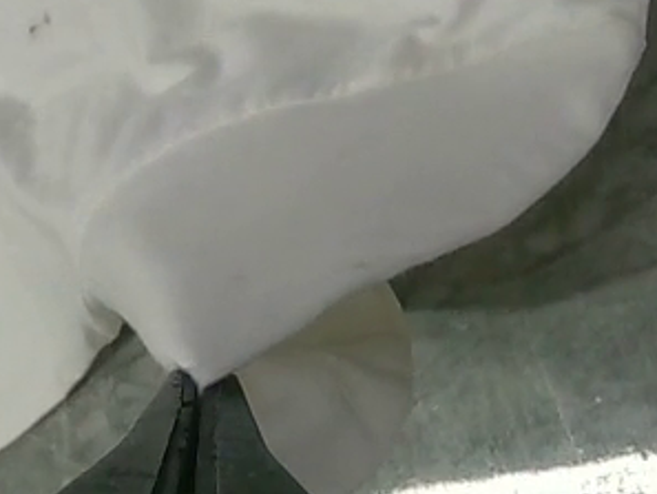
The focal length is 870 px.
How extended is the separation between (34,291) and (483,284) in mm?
227

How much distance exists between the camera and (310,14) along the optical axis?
0.925 feet

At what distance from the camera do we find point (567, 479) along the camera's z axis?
0.249m

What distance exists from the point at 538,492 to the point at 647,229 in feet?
0.268

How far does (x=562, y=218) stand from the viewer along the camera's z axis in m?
0.242

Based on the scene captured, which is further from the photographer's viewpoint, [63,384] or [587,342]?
[63,384]

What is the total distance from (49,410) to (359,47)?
0.237 meters

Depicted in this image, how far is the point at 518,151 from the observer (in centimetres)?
21.8

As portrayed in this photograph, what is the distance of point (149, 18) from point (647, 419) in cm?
22.1

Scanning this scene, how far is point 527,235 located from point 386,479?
95mm

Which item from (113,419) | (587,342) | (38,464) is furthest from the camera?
(38,464)

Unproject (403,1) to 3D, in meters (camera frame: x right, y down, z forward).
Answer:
(0.022, -0.072, 0.263)

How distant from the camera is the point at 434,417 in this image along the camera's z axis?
0.273 metres

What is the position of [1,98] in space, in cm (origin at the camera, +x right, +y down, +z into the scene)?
(-15.2, -6.9, 39.3)

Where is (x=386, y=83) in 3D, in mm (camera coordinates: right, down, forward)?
(16, -47, 254)

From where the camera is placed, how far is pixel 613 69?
0.220 meters

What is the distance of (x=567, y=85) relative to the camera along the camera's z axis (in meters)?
0.221

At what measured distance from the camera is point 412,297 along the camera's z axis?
273 mm

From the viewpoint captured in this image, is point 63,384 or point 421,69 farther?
point 63,384

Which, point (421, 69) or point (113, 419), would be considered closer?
point (421, 69)

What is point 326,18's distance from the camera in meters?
0.278

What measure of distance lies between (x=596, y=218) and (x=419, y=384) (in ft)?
0.248

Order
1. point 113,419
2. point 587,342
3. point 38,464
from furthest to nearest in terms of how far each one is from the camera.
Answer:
point 38,464
point 113,419
point 587,342
